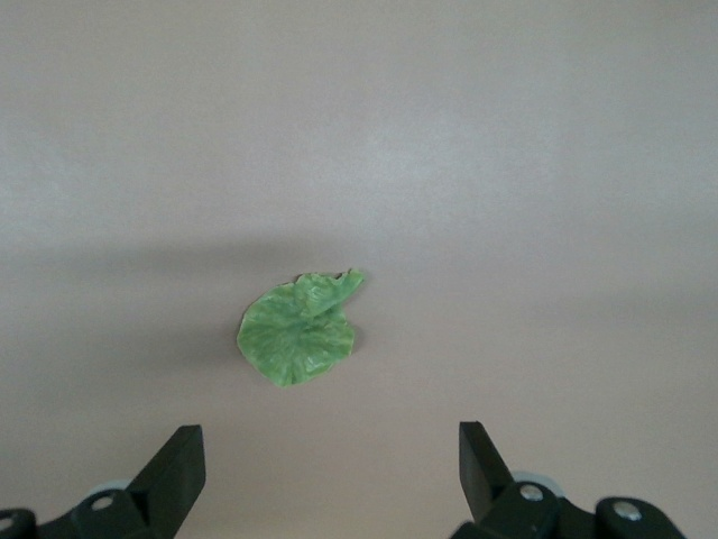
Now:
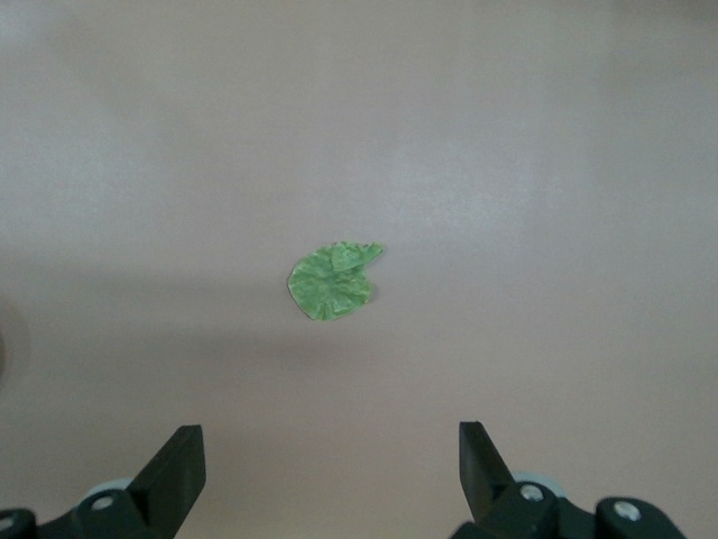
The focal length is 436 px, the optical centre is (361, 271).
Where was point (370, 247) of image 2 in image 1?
[346, 278]
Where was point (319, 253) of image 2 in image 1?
[275, 294]
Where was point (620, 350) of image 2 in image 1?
[683, 369]
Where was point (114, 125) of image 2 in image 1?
out of view
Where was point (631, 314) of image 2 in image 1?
[694, 323]
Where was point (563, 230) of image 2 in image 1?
[603, 224]
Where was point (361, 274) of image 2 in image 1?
[339, 316]
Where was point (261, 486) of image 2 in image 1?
out of view
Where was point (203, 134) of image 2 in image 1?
[78, 139]
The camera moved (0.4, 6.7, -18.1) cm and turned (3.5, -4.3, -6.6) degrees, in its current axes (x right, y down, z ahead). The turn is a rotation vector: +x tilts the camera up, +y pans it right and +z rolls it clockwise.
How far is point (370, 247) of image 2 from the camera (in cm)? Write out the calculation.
Same point in image 1: (346, 278)
Lens distortion: small
Corrected for the turn = (346, 278) rotated by (-3.5, 4.3, 6.6) degrees = (376, 305)
Shift in y = 305 − 247 = 58 px
Pixels from centre = 305 − 271 = 34 px
Depth = (focal length × move down − pixels from centre × move ahead) ÷ shift = (436 × 6.7 − 34 × (-18.1)) ÷ 58 = (2921.2 − (-615.4)) ÷ 58 = 3536.6 ÷ 58 = 61.0 cm
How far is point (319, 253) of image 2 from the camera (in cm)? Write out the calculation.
Same point in image 1: (275, 294)
Lens distortion: small
Corrected for the turn = (275, 294) rotated by (-3.5, 4.3, 6.6) degrees = (305, 312)
Shift in y = 312 − 253 = 59 px
Pixels from centre = 312 − 271 = 41 px
Depth = (focal length × move down − pixels from centre × move ahead) ÷ shift = (436 × 6.7 − 41 × (-18.1)) ÷ 59 = (2921.2 − (-742.1)) ÷ 59 = 3663.3 ÷ 59 = 62.1 cm
